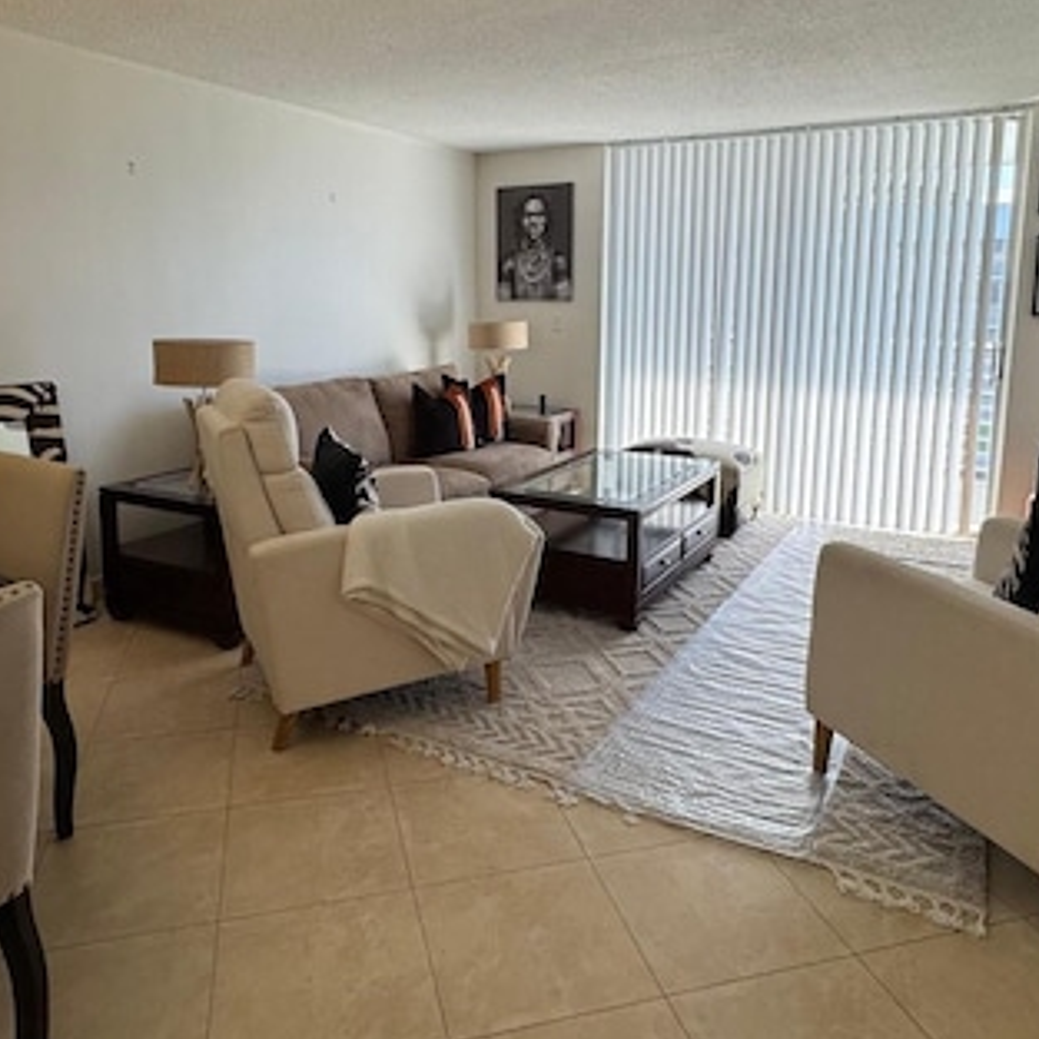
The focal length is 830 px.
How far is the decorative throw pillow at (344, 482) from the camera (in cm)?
269.5
